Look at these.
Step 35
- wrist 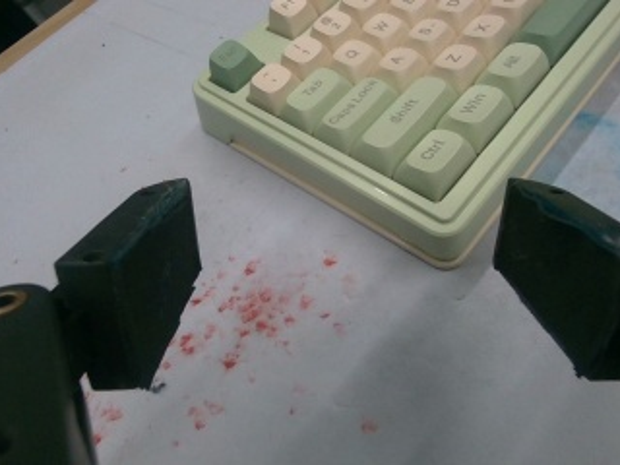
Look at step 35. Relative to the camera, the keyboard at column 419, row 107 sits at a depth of 0.14 m.
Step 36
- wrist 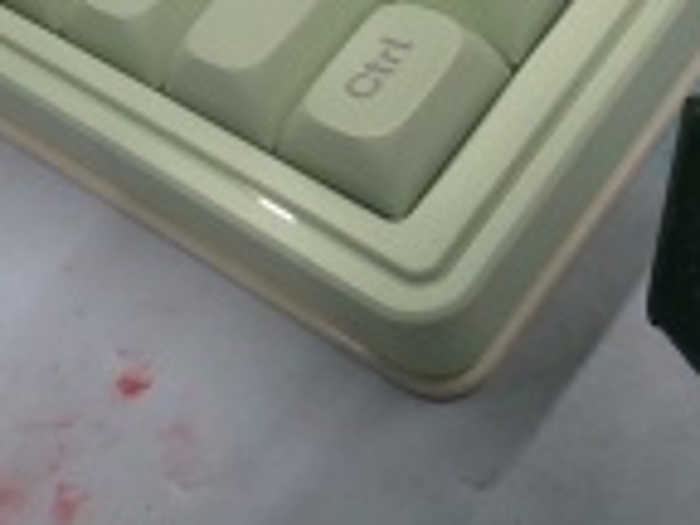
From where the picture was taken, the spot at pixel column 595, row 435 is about 0.12 m away.
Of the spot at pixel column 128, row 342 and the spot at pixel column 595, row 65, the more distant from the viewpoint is the spot at pixel column 128, row 342.
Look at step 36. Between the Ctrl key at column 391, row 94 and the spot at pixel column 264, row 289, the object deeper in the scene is the spot at pixel column 264, row 289.
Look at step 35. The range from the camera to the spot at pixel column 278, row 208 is 0.18 m.
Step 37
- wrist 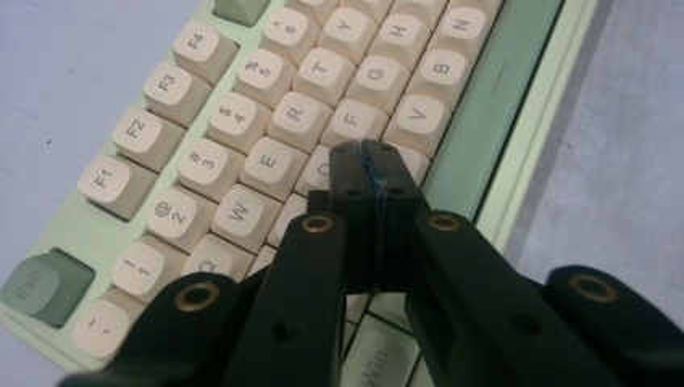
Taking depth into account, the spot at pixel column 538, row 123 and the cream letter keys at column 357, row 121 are 0.06 m apart.
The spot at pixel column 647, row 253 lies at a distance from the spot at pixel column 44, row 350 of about 0.20 m.
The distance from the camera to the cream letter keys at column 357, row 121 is 0.11 m.
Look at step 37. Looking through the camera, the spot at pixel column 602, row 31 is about 0.14 m away.
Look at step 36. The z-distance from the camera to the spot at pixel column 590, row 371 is 0.13 m.
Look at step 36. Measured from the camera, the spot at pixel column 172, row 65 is 0.13 m away.
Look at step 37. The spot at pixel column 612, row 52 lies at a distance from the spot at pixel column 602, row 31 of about 0.01 m.
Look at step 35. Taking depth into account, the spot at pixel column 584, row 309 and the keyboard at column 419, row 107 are 0.09 m apart.
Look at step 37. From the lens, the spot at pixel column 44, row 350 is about 0.11 m away.
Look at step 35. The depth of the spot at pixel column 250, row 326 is 0.15 m.
